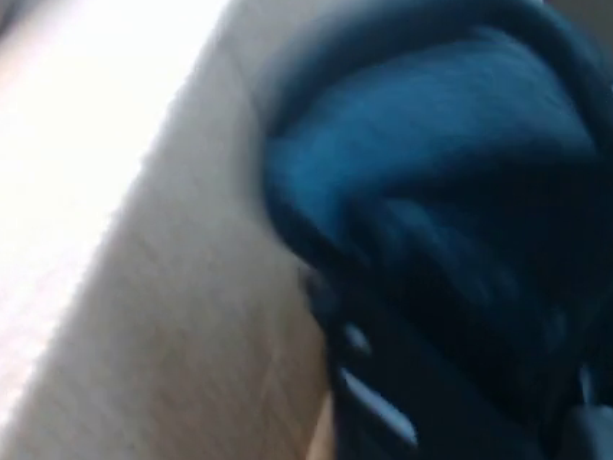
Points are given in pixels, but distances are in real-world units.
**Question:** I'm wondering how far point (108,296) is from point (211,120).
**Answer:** about 1.7 in

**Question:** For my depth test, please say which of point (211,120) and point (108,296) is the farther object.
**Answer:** point (211,120)

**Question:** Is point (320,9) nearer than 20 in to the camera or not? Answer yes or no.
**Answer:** yes

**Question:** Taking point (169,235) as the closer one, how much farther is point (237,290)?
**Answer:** about 1.1 in

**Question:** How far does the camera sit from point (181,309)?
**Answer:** about 6.7 in

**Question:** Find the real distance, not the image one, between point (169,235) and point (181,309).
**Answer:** about 0.6 in

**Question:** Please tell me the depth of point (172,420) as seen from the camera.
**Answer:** about 6.7 in

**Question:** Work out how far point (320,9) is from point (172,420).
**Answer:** about 4.2 in

